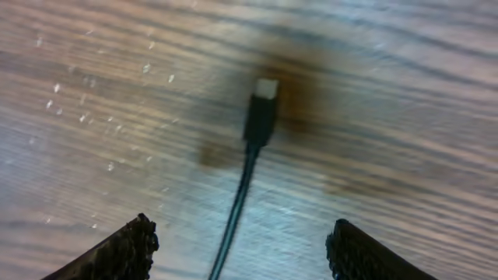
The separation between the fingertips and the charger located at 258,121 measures 2 in.
